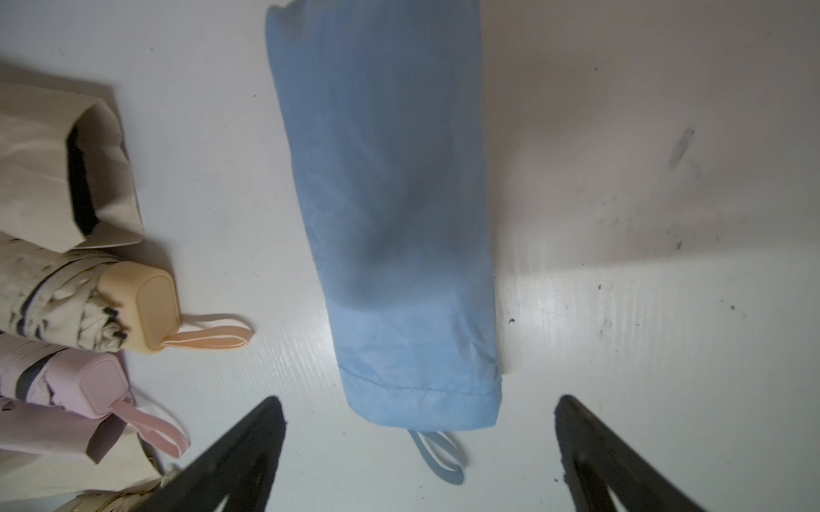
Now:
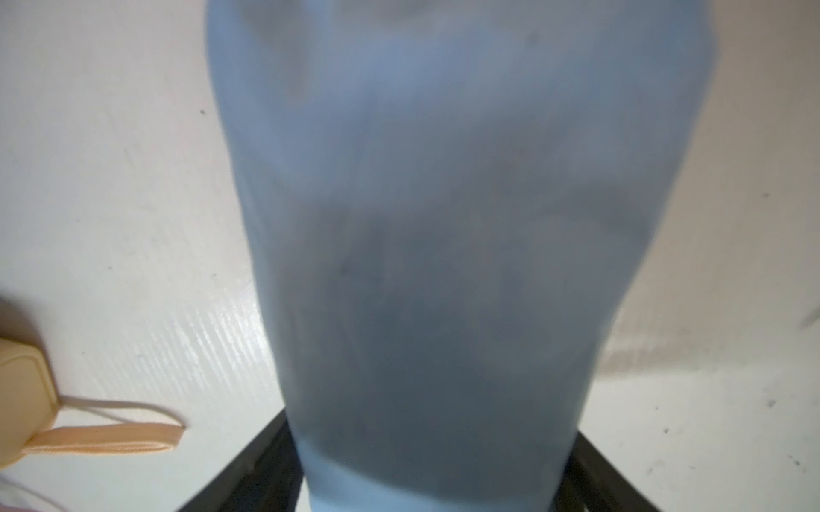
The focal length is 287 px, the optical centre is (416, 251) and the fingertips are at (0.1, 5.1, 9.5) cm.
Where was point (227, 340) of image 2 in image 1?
[281, 258]
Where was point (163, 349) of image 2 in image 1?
[242, 269]
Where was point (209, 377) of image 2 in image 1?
[269, 289]
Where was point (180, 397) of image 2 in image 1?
[251, 307]
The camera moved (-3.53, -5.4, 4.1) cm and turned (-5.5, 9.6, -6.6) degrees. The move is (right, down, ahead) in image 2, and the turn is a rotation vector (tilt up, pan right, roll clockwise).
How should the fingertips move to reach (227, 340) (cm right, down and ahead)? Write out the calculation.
Same point in image 1: (281, 258)
Lens distortion: small
With the camera's turn undone = (281, 258) rotated by (5.5, -9.6, 6.6) degrees = (218, 209)
Disparity in y = 209 - 340 = -131 px
Pixels from centre = 209 - 251 = -42 px
Depth = (focal length * move down - pixels from centre * move ahead) / disparity = (287 * (-5.4) - (-42) * 4.1) / (-131) = (-1549.8 - (-172.2)) / (-131) = -1377.6 / (-131) = 10.5 cm
Right of the camera: about -6.9 cm
Down from the camera: about 3.1 cm
From the fingertips = (right, down, depth) - fingertips = (-6.9, 3.1, 10.5) - (0.1, 5.1, 9.5) = (-7.0, -2.0, 1.0) cm
Between the fingers? no
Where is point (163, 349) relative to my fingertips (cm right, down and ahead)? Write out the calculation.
Same point in image 1: (242, 269)
Lens distortion: small
With the camera's turn undone = (242, 269) rotated by (5.5, -9.6, 6.6) degrees = (168, 216)
Disparity in y = 216 - 349 = -133 px
Pixels from centre = 216 - 251 = -35 px
Depth = (focal length * move down - pixels from centre * move ahead) / disparity = (287 * (-5.4) - (-35) * 4.1) / (-133) = (-1549.8 - (-143.5)) / (-133) = -1406.3 / (-133) = 10.6 cm
Right of the camera: about -9.4 cm
Down from the camera: about 3.4 cm
From the fingertips = (right, down, depth) - fingertips = (-9.4, 3.4, 10.6) - (0.1, 5.1, 9.5) = (-9.5, -1.7, 1.1) cm
Between the fingers? no
